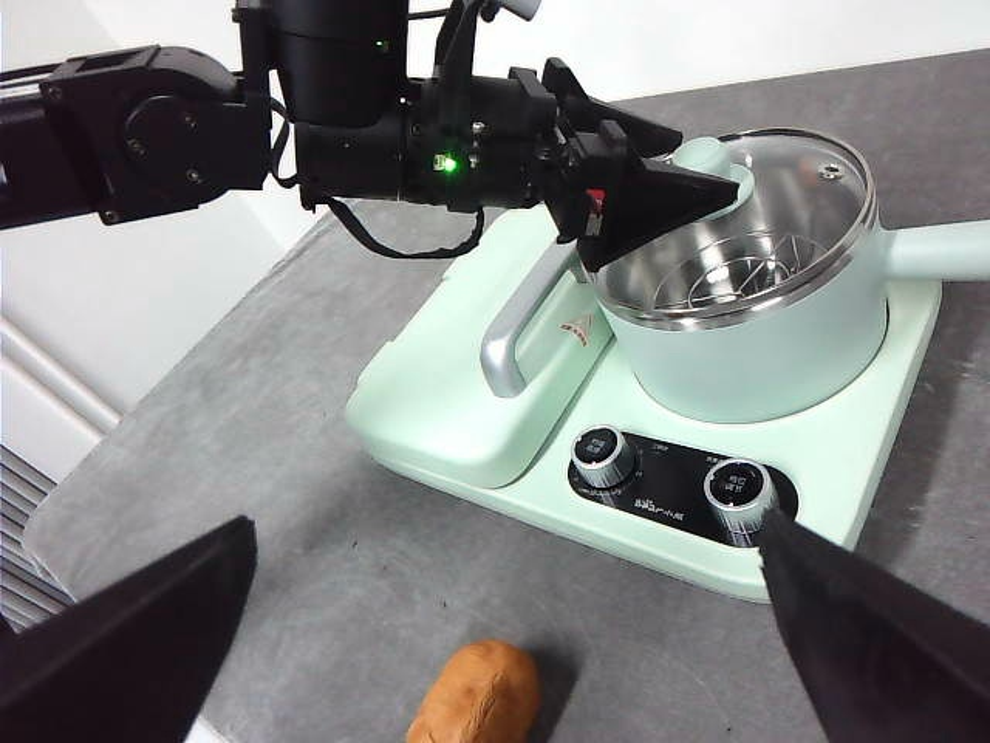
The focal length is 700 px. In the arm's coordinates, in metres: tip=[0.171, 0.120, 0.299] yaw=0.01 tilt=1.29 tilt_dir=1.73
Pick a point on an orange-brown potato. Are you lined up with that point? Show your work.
Orange-brown potato: pixel (483, 700)
Spot straight below the gripper: below the picture
Error right in the picture ≈ -0.129 m
Error up in the picture ≈ 0.096 m
Picture right, in the arm's axes = (cos(yaw), sin(yaw)) = (cos(0.01), sin(0.01)) = (1.000, 0.010)
Picture up, in the arm's axes = (-sin(yaw), cos(yaw)) = (-0.010, 1.000)
Move = error right × picture right + error up × picture up = -0.129 × (1.000, 0.010) + 0.096 × (-0.010, 1.000) = (-0.130, 0.095) m
New position = tip + move = (0.171, 0.120) + (-0.130, 0.095) = (0.041, 0.215) m
Distance to move = √((-0.130)² + 0.095²) = 0.161 m
Lined up (within 0.02 m)? 0.161 ≥ 0.02, so no
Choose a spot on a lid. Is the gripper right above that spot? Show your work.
Lid: pixel (781, 240)
Spot straight below the gripper: below the picture
Error right in the picture ≈ 0.099 m
Error up in the picture ≈ 0.301 m
Picture right, in the arm's axes = (cos(yaw), sin(yaw)) = (cos(0.01), sin(0.01)) = (1.000, 0.010)
Picture up, in the arm's axes = (-sin(yaw), cos(yaw)) = (-0.010, 1.000)
Move = error right × picture right + error up × picture up = 0.099 × (1.000, 0.010) + 0.301 × (-0.010, 1.000) = (0.096, 0.302) m
New position = tip + move = (0.171, 0.120) + (0.096, 0.302) = (0.267, 0.422) m
Distance to move = √(0.096² + 0.302²) = 0.317 m
Lined up (within 0.02 m)? 0.317 ≥ 0.02, so no
